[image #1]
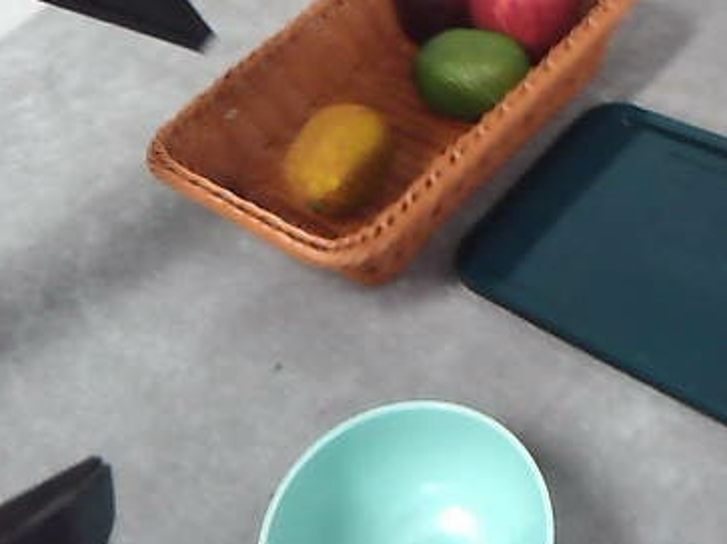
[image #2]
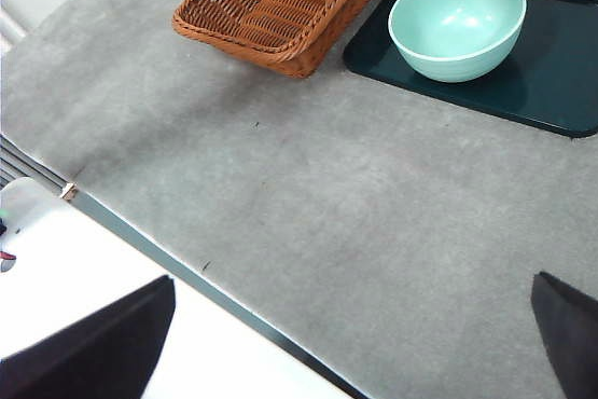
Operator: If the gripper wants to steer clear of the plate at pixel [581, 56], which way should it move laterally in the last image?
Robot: left
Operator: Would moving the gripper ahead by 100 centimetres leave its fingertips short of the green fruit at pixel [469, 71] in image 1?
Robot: no
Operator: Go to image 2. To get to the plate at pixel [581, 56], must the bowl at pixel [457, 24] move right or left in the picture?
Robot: right
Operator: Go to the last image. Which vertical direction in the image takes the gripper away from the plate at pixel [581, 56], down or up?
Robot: down
